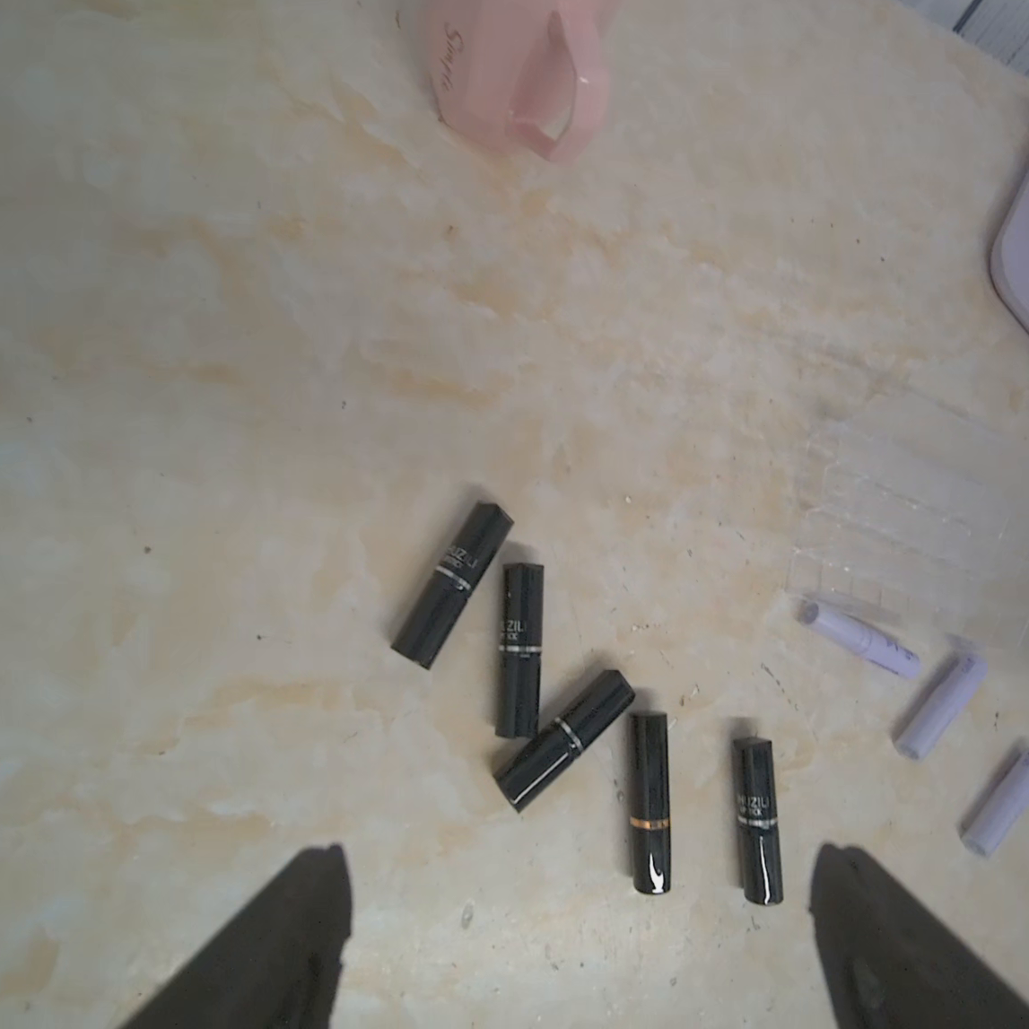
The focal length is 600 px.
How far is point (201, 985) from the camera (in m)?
0.06
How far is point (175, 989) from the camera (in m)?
0.06
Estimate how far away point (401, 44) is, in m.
0.30
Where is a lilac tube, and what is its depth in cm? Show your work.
Location: (952, 694)
Edges: (905, 755), (980, 658)
Apparent size = sqrt((980 - 905)**2 + (755 - 658)**2) = 123 px
True size ~ 8.0 cm
Distance = focal length * true size / apparent size = 600 * 8.0 / 123 = 39.0 cm
